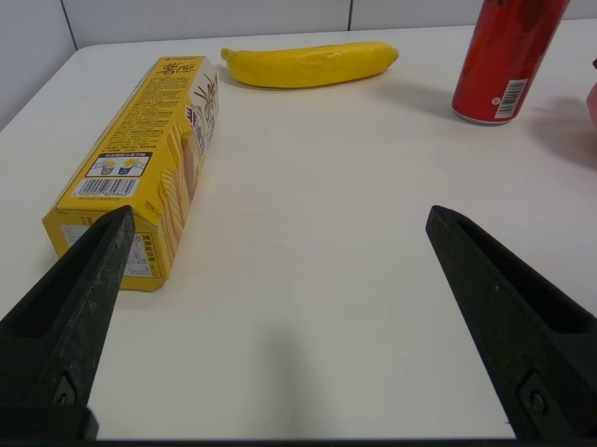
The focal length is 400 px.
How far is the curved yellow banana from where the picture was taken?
Roughly 41 centimeters.
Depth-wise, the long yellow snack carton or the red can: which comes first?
The long yellow snack carton is nearer the lens.
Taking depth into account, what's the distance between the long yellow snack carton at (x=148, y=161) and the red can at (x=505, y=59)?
It's about 30 centimeters.
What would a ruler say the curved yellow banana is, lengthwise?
About 18 centimeters.
